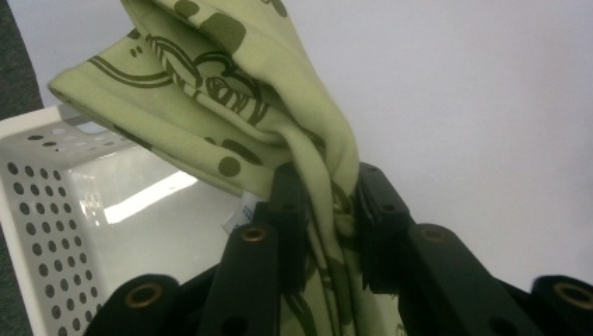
Q1. Given pixel (x=132, y=122) and pixel (x=318, y=17), return the one closer to the camera. Answer in a sentence.
A1. In the depth comparison of pixel (x=132, y=122) and pixel (x=318, y=17), the closer one is pixel (x=132, y=122).

Q2. Are the camera and pixel (x=140, y=207) separated by more than 100 mm?
A2. Yes.

Q3. So how far away from us is pixel (x=286, y=284) in this picture? Answer in a sentence.
A3. From the lens, pixel (x=286, y=284) is about 81 mm away.

Q4. Is pixel (x=269, y=132) or pixel (x=456, y=101) the nearer one? Answer in a sentence.
A4. Depth-wise, of pixel (x=269, y=132) and pixel (x=456, y=101), the nearer is pixel (x=269, y=132).

Q5. In the actual world, pixel (x=269, y=132) is how far from pixel (x=456, y=101)? Answer in a sentence.
A5. Pixel (x=269, y=132) and pixel (x=456, y=101) sit about 330 mm from each other.

Q6. distance camera pixel (x=160, y=135)
Answer in a sentence.
A6. Pixel (x=160, y=135) appears at a camera distance of 104 mm.

Q7. Now find how far pixel (x=132, y=122) is from pixel (x=286, y=284). Answer in a sentence.
A7. Measured point to point, pixel (x=286, y=284) and pixel (x=132, y=122) are 74 mm apart.

